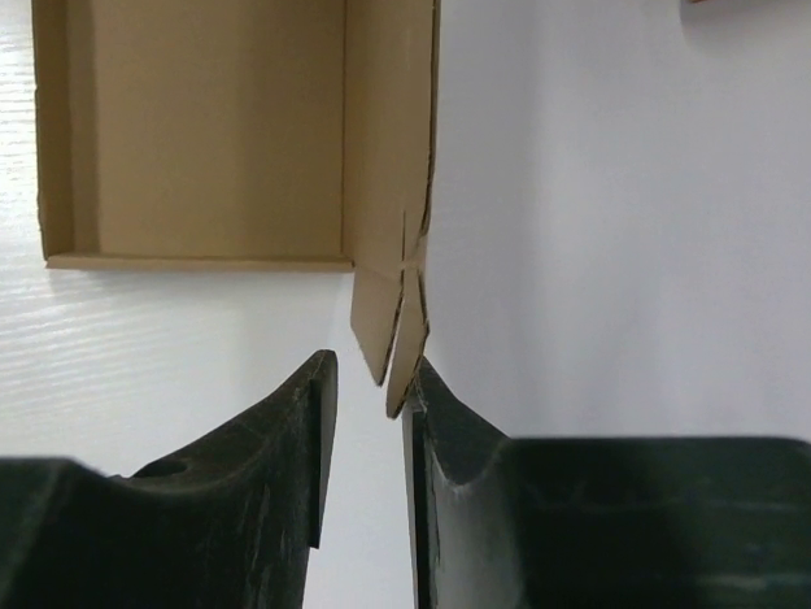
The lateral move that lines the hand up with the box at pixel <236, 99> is 6.8 cm to the left.
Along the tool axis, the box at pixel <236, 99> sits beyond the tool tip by 16.2 cm.
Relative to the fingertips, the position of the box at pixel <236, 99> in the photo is higher.
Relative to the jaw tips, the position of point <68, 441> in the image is lower.
